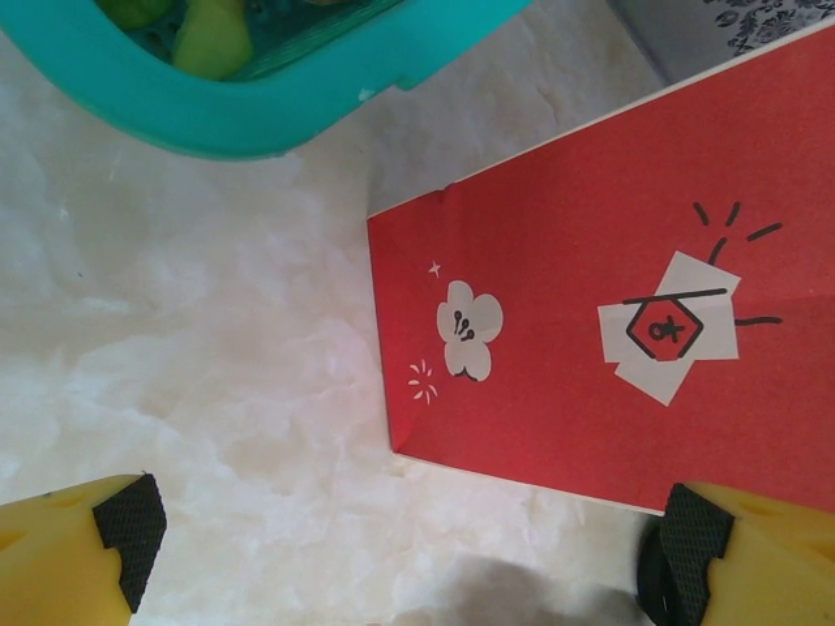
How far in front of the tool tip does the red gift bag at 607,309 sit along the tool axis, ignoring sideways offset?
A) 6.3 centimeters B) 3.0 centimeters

A

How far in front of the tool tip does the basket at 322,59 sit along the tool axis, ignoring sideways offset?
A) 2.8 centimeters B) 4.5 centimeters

B

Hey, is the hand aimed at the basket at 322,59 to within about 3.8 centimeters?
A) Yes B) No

B

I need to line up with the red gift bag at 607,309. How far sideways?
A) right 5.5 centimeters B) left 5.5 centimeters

A

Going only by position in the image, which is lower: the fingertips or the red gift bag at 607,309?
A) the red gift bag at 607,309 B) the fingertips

B

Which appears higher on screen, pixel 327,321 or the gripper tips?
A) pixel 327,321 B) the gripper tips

A

